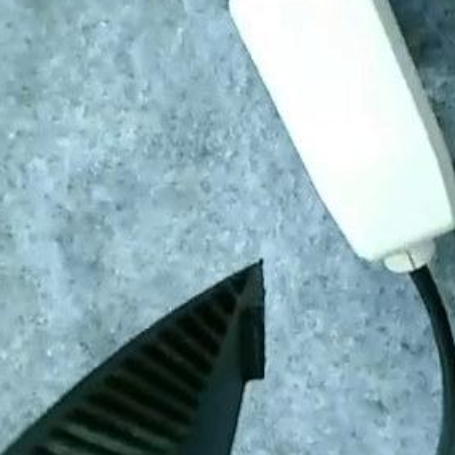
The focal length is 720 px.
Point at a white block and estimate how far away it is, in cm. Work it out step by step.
Position in the image: (345, 92)
Edge pixels: (290, 136), (419, 76)
Size in pixels = sqrt((419 - 290)^2 + (136 - 76)^2) = 142 px
True size: about 2.2 cm
Depth = focal length * true size / size in pixels = 720 * 2.2 / 142 = 11.2 cm
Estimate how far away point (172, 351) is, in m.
0.105
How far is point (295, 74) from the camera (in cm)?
10.7
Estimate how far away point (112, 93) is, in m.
0.139
